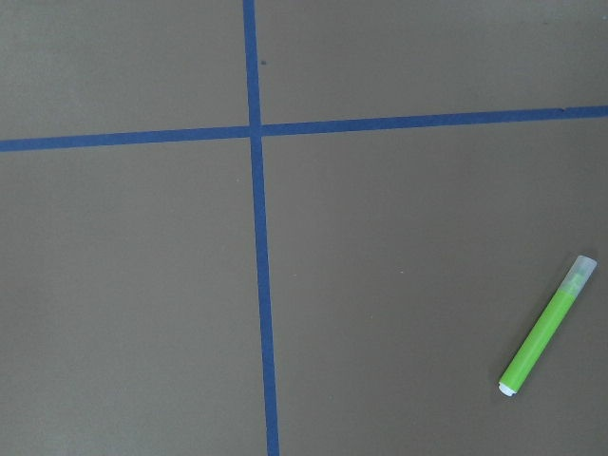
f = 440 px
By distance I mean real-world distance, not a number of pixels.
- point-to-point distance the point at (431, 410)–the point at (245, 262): 20.6 cm.
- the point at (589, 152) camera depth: 38.4 cm.
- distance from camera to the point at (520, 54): 38.6 cm.
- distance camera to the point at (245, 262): 38.4 cm.
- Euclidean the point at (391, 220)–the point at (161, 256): 20.3 cm.
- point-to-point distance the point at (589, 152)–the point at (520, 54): 10.5 cm.
